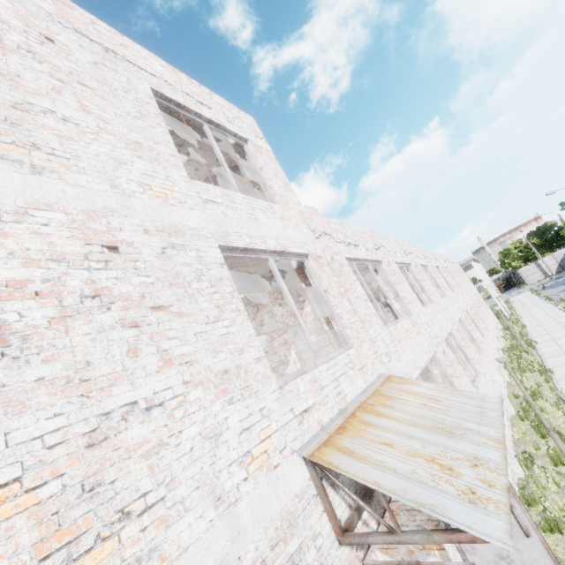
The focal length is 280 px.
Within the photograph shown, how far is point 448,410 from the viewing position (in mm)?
4188

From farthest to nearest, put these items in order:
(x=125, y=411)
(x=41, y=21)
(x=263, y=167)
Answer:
(x=263, y=167), (x=41, y=21), (x=125, y=411)

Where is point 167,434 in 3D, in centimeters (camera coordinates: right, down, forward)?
(-98, 130, 241)

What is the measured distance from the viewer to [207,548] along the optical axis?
2.20 m

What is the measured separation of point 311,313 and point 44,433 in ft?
17.6

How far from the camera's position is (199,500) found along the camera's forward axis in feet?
7.63

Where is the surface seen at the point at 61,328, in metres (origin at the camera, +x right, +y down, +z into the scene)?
(-1.78, 0.37, 2.27)

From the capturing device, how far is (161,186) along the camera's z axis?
398 centimetres

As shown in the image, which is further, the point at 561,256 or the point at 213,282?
the point at 561,256

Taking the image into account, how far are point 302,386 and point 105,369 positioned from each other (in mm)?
2443

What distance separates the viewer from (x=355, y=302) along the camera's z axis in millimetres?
6402

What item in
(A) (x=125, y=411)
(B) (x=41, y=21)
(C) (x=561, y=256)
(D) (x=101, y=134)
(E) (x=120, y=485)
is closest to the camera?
(E) (x=120, y=485)

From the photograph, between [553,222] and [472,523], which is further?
[553,222]

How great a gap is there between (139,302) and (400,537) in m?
3.36

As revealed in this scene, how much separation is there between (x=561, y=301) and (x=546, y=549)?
111 feet

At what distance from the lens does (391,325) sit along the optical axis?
7906 millimetres

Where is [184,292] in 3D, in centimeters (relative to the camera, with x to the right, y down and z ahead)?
(-115, 12, 332)

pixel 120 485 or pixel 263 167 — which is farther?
pixel 263 167

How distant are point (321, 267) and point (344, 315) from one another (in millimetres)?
1182

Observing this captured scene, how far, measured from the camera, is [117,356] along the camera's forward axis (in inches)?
96.7

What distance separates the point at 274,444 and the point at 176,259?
96.0 inches

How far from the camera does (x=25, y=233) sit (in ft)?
8.01

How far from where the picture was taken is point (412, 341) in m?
8.10
